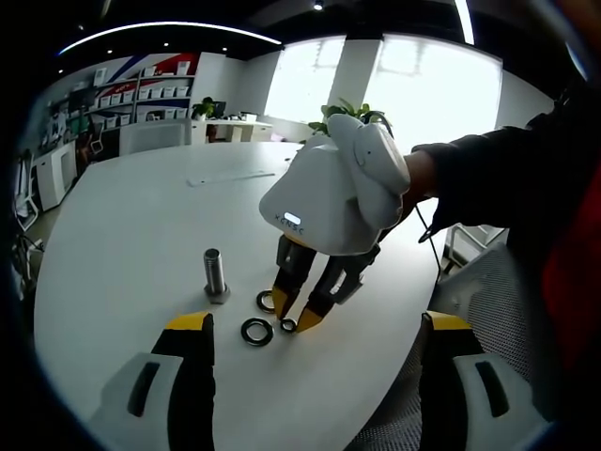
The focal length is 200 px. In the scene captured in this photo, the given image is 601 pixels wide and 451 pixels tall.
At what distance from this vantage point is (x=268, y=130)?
316.1 centimetres

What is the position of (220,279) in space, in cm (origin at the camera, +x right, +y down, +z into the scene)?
(-10.2, 5.5, 20.0)

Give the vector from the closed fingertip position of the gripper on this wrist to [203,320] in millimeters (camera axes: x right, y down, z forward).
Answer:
(-57, -14, -36)

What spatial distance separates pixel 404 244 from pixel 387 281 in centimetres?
17.1

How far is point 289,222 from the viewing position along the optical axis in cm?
9.9

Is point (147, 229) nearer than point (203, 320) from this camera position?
No

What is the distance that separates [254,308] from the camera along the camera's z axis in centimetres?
21.9

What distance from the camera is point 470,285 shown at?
245 mm

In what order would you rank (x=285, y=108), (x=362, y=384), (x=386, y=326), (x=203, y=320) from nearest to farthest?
(x=203, y=320), (x=362, y=384), (x=386, y=326), (x=285, y=108)

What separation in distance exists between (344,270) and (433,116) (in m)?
2.962

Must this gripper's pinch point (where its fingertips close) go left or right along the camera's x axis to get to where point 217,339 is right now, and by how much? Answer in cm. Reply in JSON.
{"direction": "left", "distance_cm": 10.3}

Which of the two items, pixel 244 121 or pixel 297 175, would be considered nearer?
pixel 297 175

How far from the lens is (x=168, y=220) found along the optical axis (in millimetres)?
310

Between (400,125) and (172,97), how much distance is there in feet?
15.735

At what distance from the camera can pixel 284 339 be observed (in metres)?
0.193

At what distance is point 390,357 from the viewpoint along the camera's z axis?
194 millimetres

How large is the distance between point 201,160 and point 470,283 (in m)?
0.904

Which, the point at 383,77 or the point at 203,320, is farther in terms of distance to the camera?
the point at 383,77

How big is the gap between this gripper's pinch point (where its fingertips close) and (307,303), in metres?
0.067

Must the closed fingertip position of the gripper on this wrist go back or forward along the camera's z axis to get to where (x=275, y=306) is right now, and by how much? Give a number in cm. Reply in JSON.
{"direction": "forward", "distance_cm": 8.8}

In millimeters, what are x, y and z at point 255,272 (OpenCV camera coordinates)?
(-79, 60, 269)

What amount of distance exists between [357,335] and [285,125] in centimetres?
416.5

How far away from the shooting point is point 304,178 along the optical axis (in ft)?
0.314

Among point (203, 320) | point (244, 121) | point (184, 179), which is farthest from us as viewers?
point (244, 121)

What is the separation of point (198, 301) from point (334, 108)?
0.974m

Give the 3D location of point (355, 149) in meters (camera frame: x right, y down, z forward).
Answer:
(0.019, -0.035, 0.080)

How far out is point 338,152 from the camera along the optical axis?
9.0 centimetres
